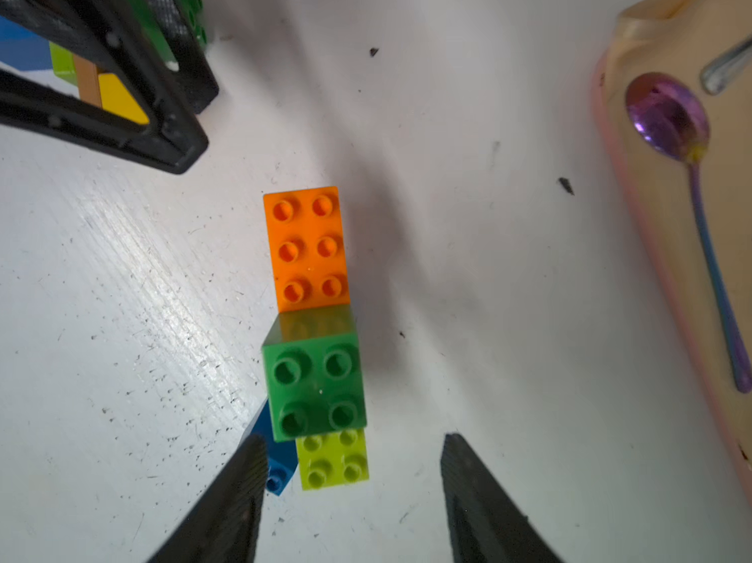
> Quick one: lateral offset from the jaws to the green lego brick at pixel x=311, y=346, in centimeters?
Left 1.3 centimeters
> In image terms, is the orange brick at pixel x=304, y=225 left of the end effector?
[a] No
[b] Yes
b
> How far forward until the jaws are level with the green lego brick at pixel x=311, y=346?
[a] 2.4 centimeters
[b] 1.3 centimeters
a
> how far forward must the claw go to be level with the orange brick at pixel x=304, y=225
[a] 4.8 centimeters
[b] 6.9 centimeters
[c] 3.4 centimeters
b
